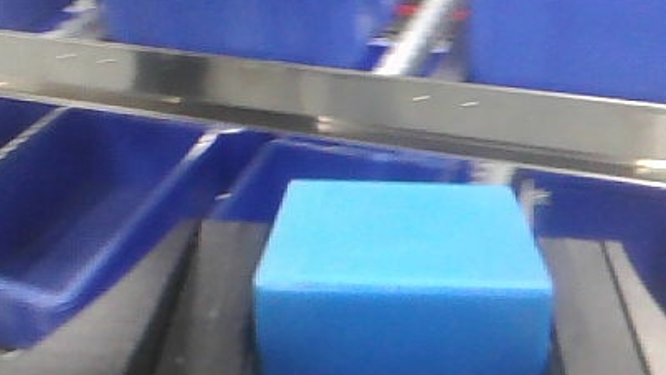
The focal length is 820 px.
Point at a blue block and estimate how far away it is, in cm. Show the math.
Location: (405, 293)
Edges: (259, 355), (545, 357)
Apparent span = sqrt((545 - 259)**2 + (357 - 355)**2) = 286 px
Actual span ~ 3.3 cm
Distance from the camera = focal length * actual span / apparent span = 820 * 3.3 / 286 = 9.5 cm
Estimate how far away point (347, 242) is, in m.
0.10
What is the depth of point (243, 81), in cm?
94.5
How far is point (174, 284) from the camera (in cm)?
9.9
